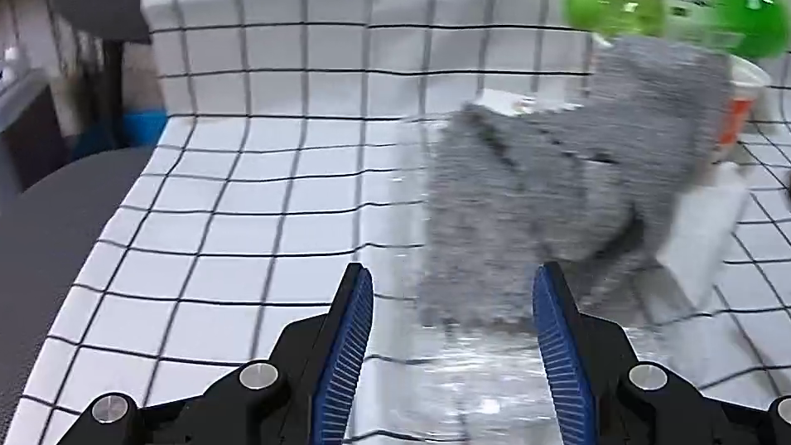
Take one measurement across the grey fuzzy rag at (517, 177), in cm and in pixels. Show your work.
Actual span ≈ 12.0 cm
Edges: (429, 170), (681, 192)
Span in pixels = √((681 − 429)² + (192 − 170)²) = 253 px
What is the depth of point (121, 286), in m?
0.23
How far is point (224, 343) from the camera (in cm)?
21.3
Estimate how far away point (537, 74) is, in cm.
42.0
